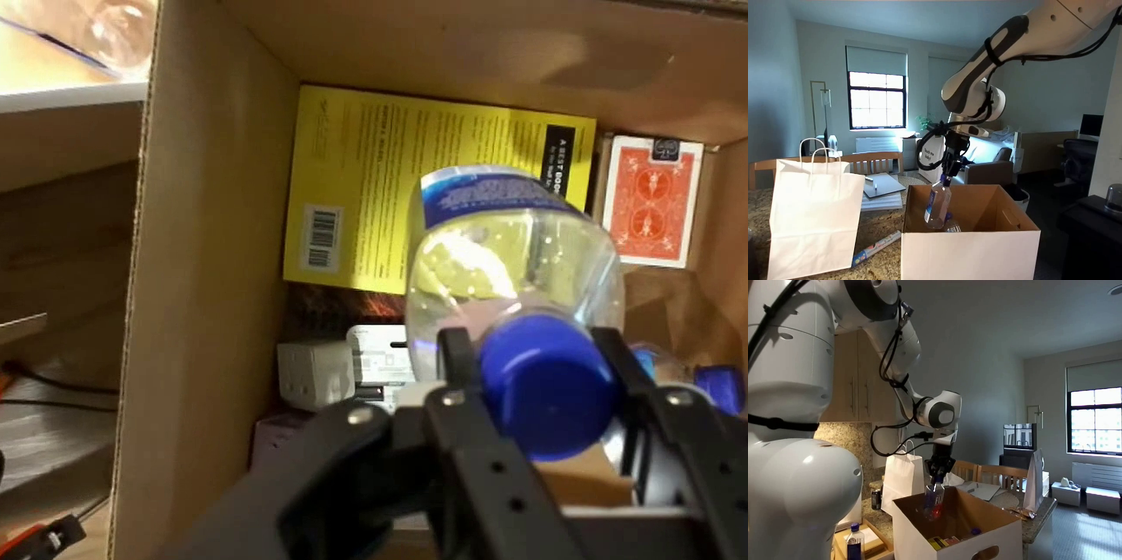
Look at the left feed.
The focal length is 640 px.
the red card pack seen at (656, 205) width, estimated - 67 millimetres
